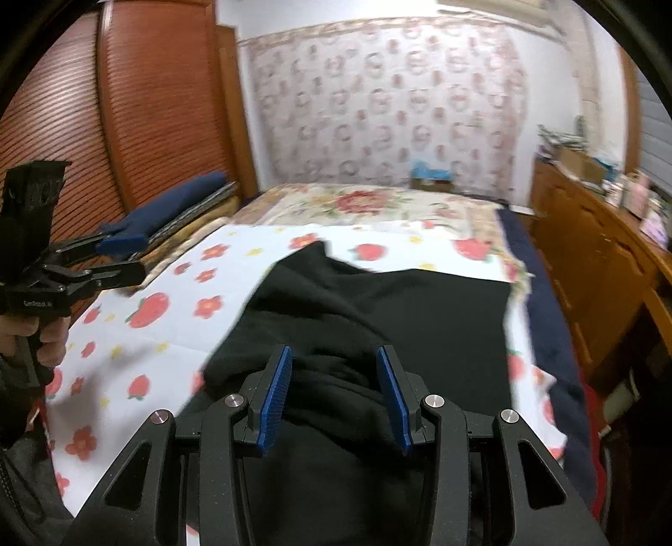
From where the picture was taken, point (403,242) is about 38.0 centimeters away.
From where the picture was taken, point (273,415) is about 8.0 centimeters away.
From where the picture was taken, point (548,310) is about 55.0 centimeters away.
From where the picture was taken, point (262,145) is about 206.4 centimeters away.
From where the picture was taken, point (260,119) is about 189.5 centimeters away.
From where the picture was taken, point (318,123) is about 182.5 centimeters away.
